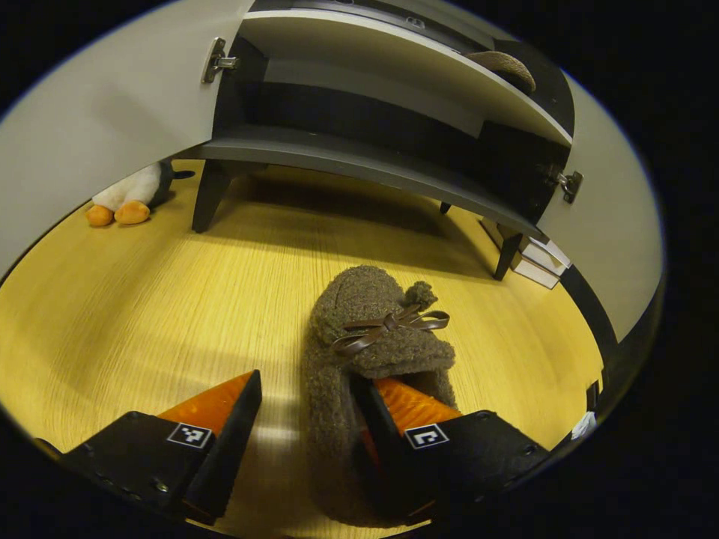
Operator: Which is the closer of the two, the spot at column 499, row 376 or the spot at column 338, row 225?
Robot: spot at column 499, row 376
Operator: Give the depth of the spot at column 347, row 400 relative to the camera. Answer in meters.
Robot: 0.11
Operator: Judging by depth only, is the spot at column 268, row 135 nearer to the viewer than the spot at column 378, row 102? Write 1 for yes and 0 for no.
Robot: 1
